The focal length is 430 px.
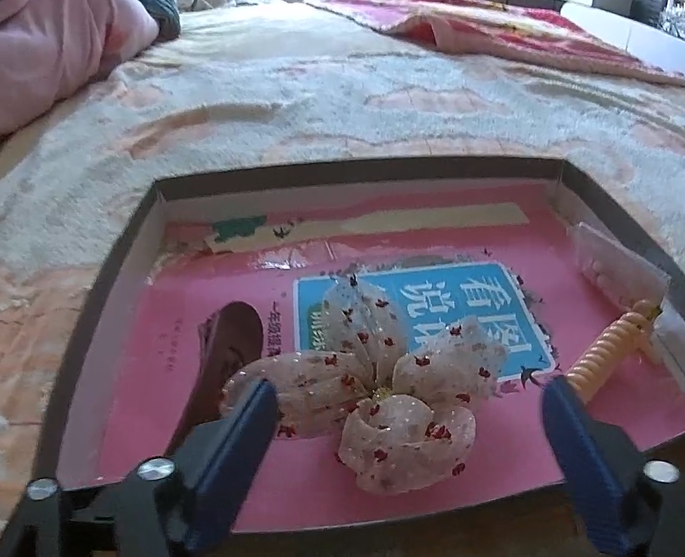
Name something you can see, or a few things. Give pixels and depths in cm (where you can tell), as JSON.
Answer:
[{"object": "clear packet", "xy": [613, 266]}, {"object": "sheer flower-shaped hair bow", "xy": [379, 391], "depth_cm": 15.8}, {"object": "shallow grey tray", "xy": [111, 320], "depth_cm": 19.7}, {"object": "orange spiral hair tie", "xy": [607, 346]}]

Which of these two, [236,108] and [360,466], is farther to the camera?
[236,108]

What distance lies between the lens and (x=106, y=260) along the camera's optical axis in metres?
0.204

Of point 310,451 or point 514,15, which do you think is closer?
point 310,451

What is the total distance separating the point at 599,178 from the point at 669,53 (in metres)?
1.722

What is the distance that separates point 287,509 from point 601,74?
933mm

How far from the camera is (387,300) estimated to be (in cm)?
19.0

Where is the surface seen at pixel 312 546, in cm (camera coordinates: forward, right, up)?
(13.3, -1.4, -9.5)

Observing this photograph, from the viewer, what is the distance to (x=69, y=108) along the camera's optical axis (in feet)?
1.723

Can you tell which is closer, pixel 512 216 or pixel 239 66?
pixel 512 216

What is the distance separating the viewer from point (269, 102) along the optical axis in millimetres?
464

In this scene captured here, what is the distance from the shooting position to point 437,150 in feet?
1.244

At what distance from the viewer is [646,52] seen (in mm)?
1404

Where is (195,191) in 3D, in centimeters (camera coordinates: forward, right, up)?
(28.1, -10.2, 5.8)

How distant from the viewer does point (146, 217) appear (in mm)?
255

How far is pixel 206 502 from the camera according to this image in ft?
0.233

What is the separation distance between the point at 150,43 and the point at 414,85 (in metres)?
0.727

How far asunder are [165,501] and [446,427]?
3.62 inches
